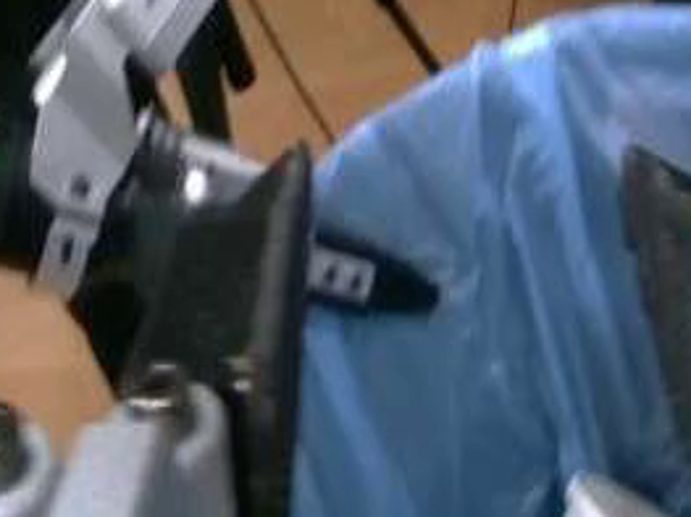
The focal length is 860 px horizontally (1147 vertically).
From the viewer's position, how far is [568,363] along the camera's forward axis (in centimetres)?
31.4

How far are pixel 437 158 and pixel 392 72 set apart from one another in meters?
1.480

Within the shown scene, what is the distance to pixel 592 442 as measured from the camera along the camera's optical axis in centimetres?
31.9

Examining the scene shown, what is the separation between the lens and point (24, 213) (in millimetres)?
295

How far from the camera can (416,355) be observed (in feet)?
1.038

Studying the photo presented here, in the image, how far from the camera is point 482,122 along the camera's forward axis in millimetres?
287

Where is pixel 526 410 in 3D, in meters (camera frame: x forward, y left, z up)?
(0.323, -0.069, -0.043)

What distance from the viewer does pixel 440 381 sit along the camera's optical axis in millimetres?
321

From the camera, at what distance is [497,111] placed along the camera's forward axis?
0.933ft

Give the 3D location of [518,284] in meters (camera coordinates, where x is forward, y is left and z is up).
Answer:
(0.306, -0.063, -0.007)

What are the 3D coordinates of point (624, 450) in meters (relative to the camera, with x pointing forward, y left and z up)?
(0.322, -0.107, -0.054)

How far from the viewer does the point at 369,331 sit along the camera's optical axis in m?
0.312

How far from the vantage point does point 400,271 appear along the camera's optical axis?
30.3 centimetres
